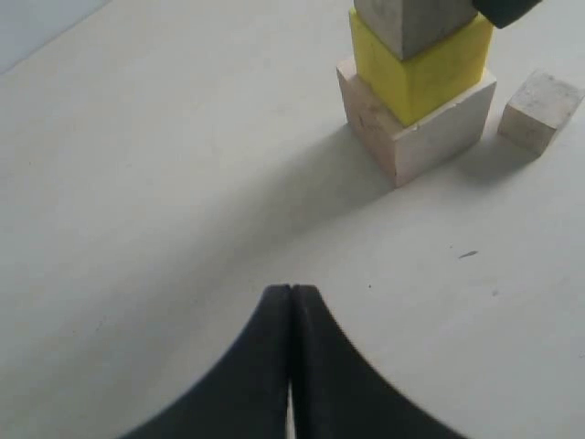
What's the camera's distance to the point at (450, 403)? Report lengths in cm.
30 centimetres
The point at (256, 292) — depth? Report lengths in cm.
37 centimetres
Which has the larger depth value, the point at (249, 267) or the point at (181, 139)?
the point at (181, 139)
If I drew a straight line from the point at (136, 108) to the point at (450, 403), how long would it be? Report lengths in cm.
40 centimetres
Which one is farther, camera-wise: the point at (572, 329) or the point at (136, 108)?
the point at (136, 108)
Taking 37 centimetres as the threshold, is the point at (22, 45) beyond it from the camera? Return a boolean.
true
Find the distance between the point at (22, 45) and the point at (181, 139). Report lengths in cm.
26 centimetres
